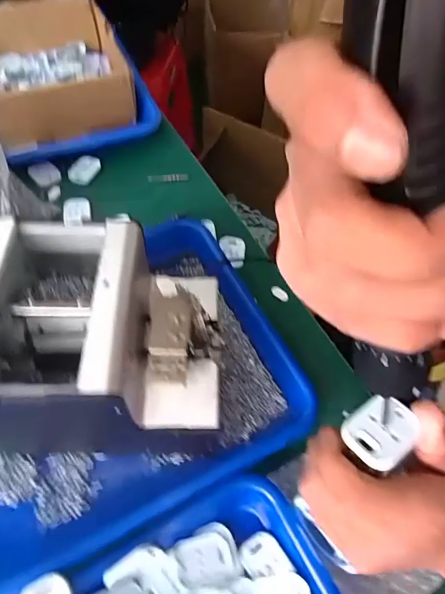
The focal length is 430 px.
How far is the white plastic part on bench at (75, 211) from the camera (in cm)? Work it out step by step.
Edge pixels: (62, 211), (91, 211)
Real size ≈ 3.3 cm
Size in pixels = 91 - 62 = 29 px
Depth = focal length * real size / size in pixels = 430 * 3.3 / 29 = 48.9 cm
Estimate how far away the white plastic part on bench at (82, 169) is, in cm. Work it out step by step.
Edge pixels: (67, 170), (100, 170)
Real size ≈ 4.0 cm
Size in pixels = 100 - 67 = 33 px
Depth = focal length * real size / size in pixels = 430 * 4.0 / 33 = 52.1 cm
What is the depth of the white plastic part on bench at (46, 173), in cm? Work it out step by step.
Edge pixels: (28, 175), (61, 175)
Real size ≈ 4.0 cm
Size in pixels = 61 - 28 = 33 px
Depth = focal length * real size / size in pixels = 430 * 4.0 / 33 = 52.1 cm
